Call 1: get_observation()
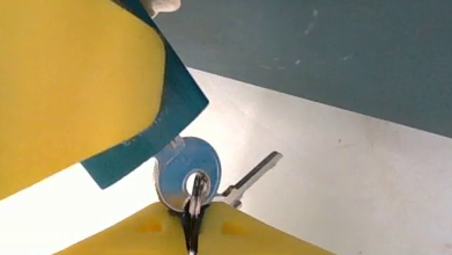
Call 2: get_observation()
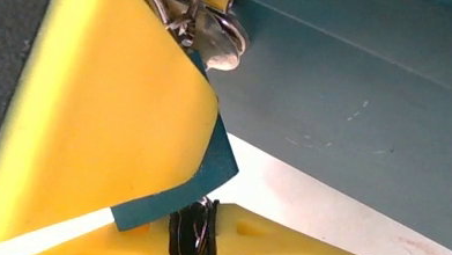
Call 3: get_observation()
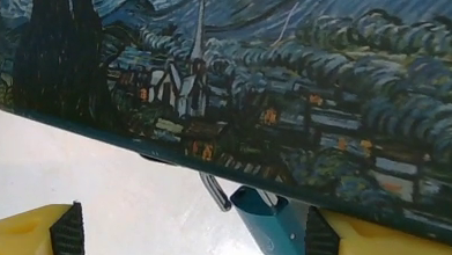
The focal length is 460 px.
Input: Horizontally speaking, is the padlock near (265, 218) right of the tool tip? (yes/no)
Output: yes
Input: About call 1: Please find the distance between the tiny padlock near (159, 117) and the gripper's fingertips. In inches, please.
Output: It's 1.2 inches.
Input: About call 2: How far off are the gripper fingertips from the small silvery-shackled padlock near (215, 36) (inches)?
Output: It's 1.6 inches.
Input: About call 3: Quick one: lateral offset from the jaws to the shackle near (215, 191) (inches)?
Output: Roughly 0.3 inches right.
